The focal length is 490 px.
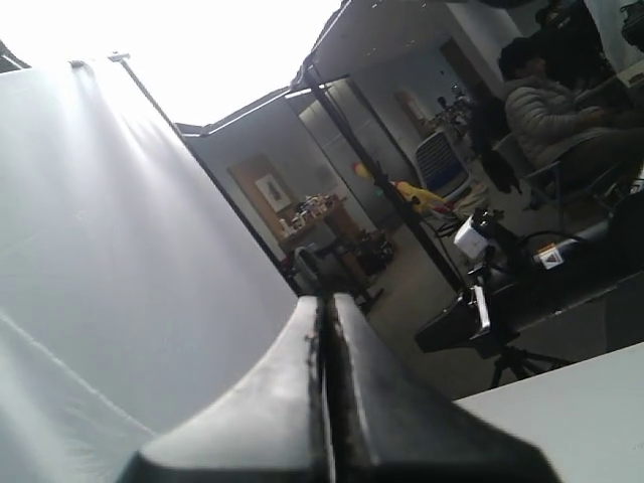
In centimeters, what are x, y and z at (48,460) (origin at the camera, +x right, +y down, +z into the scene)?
(-35.4, 31.5, 65.2)

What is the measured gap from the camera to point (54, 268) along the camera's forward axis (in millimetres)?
760

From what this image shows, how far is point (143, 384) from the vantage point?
77.1cm

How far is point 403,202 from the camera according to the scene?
1454 millimetres

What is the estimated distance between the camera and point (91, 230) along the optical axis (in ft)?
2.72

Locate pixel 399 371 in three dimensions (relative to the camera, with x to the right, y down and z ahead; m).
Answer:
(0.013, 0.026, 0.083)

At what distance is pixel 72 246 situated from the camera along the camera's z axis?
79.6 cm

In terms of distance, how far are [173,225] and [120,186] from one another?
118mm

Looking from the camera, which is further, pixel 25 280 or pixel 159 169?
pixel 159 169

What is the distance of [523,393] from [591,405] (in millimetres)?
118

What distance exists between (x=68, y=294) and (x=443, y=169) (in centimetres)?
286.1

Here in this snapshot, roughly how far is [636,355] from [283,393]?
2.513 ft

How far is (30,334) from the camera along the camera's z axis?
0.70m

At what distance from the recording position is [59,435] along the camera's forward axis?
2.211ft

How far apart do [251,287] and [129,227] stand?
0.26 m

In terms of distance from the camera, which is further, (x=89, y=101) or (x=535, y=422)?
(x=89, y=101)

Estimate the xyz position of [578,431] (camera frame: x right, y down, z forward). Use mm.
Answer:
(322, 265, 626)

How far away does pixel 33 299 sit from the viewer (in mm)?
720

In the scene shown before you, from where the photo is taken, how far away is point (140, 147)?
1.00 metres

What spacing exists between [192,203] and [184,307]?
8.94 inches
